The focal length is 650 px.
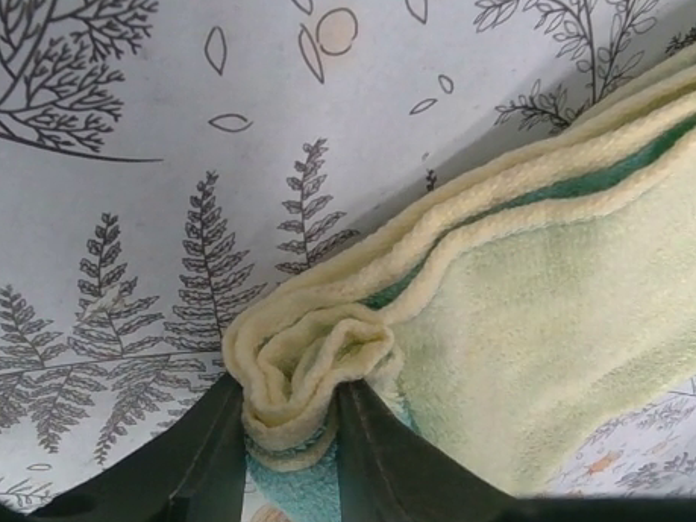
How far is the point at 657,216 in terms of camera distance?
0.151 m

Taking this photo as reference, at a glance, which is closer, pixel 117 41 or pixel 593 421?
pixel 117 41

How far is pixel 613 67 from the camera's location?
0.138 m

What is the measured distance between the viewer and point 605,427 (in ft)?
0.952

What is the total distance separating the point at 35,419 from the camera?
0.411 feet

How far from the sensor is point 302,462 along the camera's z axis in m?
0.127

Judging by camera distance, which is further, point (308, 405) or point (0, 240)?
point (308, 405)

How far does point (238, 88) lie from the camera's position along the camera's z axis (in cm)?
10.0

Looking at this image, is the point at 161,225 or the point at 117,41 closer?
the point at 117,41

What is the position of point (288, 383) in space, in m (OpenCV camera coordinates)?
(-0.012, 0.024, 0.127)

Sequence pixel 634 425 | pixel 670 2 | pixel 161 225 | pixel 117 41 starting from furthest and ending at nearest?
1. pixel 634 425
2. pixel 670 2
3. pixel 161 225
4. pixel 117 41

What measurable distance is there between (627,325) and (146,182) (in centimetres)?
13.8

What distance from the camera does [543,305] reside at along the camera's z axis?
158 mm

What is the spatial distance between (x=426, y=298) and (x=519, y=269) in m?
0.025

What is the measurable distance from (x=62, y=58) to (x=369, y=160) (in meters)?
0.057

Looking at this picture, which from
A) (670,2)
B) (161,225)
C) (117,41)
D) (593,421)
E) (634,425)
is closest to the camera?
(117,41)

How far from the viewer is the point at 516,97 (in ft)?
0.426

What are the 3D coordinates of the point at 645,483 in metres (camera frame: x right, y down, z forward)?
(0.176, 0.133, 0.393)

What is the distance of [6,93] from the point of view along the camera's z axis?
84mm

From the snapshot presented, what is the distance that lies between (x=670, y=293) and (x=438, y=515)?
0.453ft

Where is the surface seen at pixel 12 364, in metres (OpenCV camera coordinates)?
(-0.061, 0.019, 0.114)

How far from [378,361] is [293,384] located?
18mm

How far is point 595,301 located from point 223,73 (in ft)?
0.364
